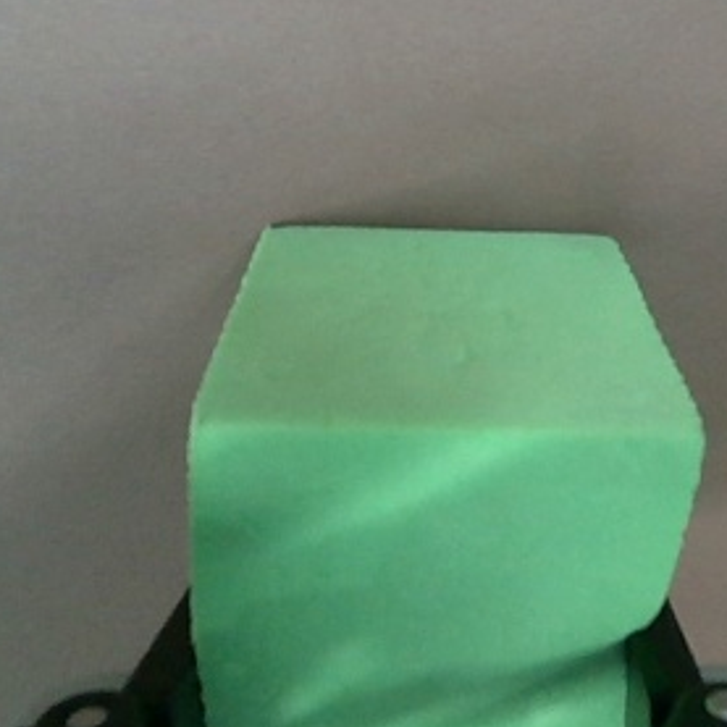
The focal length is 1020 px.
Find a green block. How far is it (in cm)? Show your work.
Pixel: (447, 442)
Endpoints: (192, 513), (688, 513)
Apparent size = 688 - 192 = 496 px
Physical size ≈ 5.9 cm
Depth = focal length · physical size / apparent size = 1020 · 5.9 / 496 = 12.1 cm
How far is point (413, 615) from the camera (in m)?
0.127
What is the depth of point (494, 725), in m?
0.136
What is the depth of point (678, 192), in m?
0.169
